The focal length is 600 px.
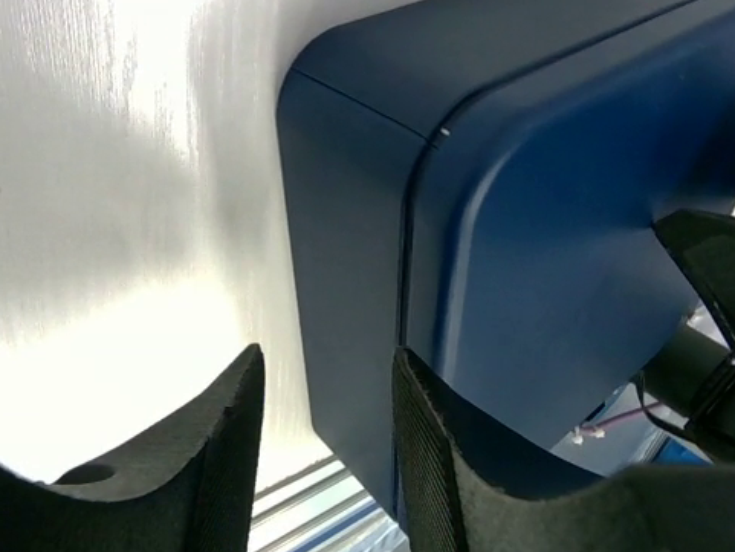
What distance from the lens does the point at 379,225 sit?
0.141m

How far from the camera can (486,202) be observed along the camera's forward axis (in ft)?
0.403

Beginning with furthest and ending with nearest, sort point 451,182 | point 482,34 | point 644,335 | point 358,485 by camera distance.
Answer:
point 358,485
point 644,335
point 482,34
point 451,182

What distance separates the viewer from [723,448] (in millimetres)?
419

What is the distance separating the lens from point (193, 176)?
0.154 m

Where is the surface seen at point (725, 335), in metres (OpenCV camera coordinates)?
(0.117, 0.020, 0.200)

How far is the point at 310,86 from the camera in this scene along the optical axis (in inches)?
5.79

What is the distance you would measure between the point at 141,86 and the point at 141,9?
0.053 ft

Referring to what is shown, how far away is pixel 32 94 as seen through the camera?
11.9 centimetres

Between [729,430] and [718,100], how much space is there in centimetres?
31.9

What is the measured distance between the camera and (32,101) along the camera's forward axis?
11.9 centimetres

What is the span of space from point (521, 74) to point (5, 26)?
0.345ft

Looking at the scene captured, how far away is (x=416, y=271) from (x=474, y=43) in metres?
0.057

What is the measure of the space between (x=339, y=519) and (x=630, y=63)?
10.44 inches

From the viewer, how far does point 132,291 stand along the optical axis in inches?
6.26

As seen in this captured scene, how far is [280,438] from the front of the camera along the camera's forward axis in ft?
0.798

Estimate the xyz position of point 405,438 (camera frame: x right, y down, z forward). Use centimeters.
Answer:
(0.7, 3.2, 11.7)

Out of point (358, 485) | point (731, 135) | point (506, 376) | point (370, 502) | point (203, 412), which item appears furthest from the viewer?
point (370, 502)

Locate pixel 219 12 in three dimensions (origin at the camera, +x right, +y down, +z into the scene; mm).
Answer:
(-34, -60, 136)

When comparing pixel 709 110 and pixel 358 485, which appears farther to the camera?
pixel 358 485

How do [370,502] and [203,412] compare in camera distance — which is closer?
[203,412]

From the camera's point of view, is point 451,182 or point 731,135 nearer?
point 451,182

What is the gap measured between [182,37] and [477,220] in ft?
0.254
